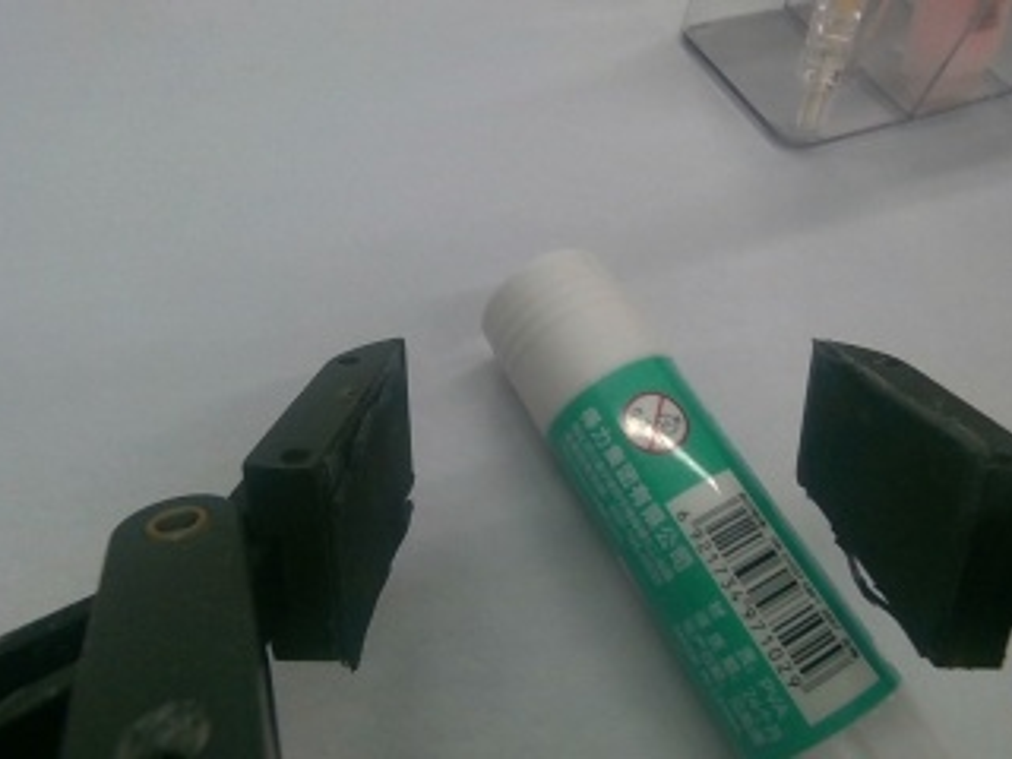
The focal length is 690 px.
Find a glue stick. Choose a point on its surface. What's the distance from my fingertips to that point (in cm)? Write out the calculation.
Where the fingertips would meet: at (598, 392), depth ≈ 11.2 cm
Glue stick: at (766, 640), depth ≈ 9.0 cm
Forward = object depth - fingertip depth = 9.0 - 11.2 = -2.2 cm
Right of the fingertips ≈ 2.0 cm
Down from the fingertips ≈ 3.2 cm
Total distance = √(forward² + right² + down²) = √((-2.2)² + 2.0² + 3.2²) = 4.4 cm
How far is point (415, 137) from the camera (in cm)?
17.0
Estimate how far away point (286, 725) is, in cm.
9.8
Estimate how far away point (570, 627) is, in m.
0.110
